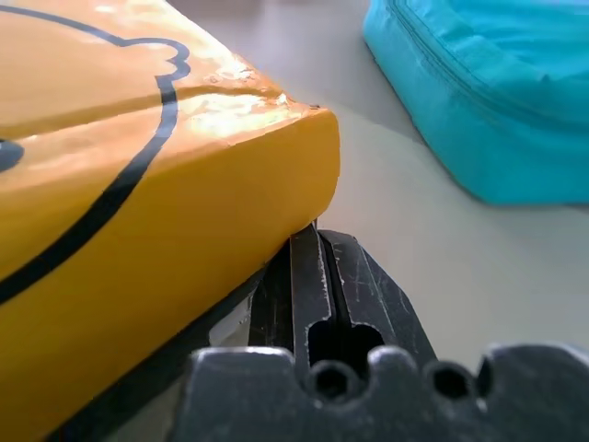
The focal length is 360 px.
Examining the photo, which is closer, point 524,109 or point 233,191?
point 233,191

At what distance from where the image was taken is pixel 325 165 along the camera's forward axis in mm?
86

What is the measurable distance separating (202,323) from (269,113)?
4.6 centimetres

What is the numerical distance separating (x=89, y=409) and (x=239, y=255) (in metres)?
0.037

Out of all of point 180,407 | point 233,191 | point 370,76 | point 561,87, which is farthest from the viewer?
point 370,76

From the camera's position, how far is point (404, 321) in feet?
0.204

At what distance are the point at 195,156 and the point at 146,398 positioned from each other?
49 mm

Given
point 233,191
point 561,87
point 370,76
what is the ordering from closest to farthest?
point 233,191 → point 561,87 → point 370,76

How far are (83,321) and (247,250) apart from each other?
0.030 m

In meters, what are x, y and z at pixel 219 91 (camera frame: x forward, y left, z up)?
(0.081, 0.016, 0.029)

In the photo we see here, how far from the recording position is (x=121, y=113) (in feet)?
0.217

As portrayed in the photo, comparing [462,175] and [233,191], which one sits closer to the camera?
[233,191]

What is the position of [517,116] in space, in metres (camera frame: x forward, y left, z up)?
(0.127, -0.080, 0.036)

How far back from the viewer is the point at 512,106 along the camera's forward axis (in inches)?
4.93

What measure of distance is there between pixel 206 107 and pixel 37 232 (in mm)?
38

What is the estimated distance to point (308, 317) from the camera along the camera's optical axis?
0.061m

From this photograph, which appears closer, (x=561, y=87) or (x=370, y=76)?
(x=561, y=87)

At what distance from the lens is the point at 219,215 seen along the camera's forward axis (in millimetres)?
65

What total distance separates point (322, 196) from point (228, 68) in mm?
40

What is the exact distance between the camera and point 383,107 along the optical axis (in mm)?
193

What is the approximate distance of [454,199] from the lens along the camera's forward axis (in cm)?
15.4

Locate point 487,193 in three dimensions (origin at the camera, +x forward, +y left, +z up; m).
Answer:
(0.147, -0.080, 0.011)

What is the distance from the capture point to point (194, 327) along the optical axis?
7.4 centimetres
